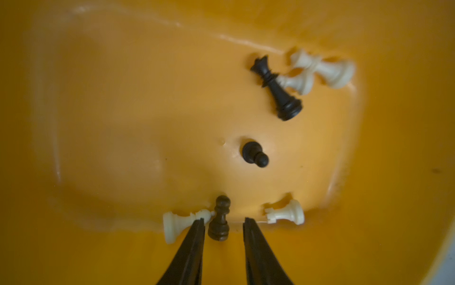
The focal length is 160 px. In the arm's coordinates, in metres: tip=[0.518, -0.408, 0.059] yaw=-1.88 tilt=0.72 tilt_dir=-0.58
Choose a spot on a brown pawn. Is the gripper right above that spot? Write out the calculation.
Brown pawn: at (218, 227)
Where the gripper would land: (216, 217)
Offset right in the image ~ 0.002 m
Offset up in the image ~ -0.007 m
Image right, in the arm's axes = (cos(yaw), sin(yaw)) = (cos(-1.88), sin(-1.88)) = (-0.304, -0.953)
Image up, in the arm's axes = (-sin(yaw), cos(yaw)) = (0.953, -0.304)
Move = offset right * image right + offset up * image up = 0.002 * (-0.304, -0.953) + (-0.007) * (0.953, -0.304) = (-0.007, 0.000) m
Target = tip + move = (0.518, -0.408) + (-0.007, 0.000) = (0.511, -0.408) m
Length of the move = sqrt((-0.007)**2 + 0.000**2) = 0.007 m
Lined up (within 0.02 m)? 0.007 < 0.02, so yes
